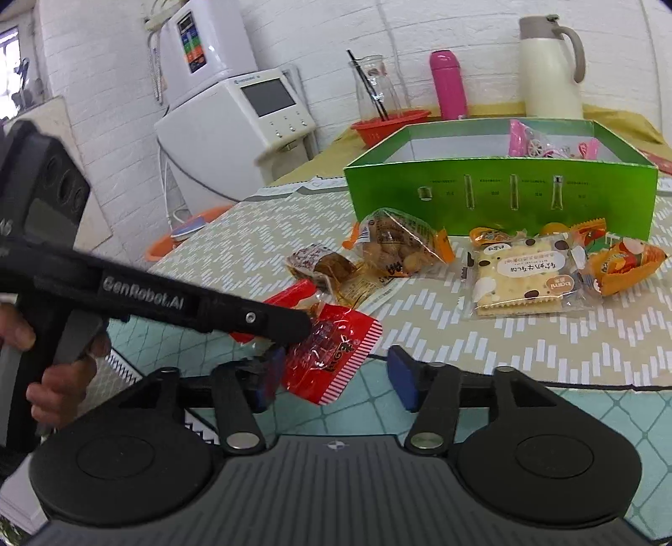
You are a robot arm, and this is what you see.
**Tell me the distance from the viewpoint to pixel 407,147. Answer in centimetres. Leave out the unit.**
41

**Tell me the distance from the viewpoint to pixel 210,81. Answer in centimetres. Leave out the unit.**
66

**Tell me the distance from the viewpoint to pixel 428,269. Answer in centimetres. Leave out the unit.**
23

